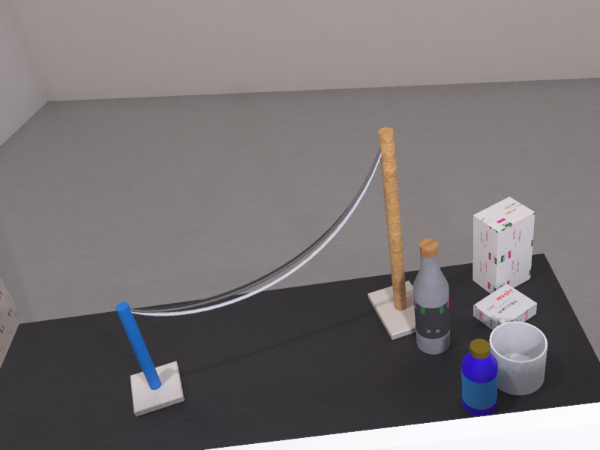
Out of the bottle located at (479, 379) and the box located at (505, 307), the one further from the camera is the box.
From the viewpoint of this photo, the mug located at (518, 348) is forty-six inches away.
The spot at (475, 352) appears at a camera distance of forty inches.
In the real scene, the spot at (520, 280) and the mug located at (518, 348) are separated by seven inches, point to point.
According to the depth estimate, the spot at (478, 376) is forty-one inches from the camera.
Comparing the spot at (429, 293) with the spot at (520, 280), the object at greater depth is the spot at (520, 280).
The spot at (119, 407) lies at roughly forty-eight inches from the camera.
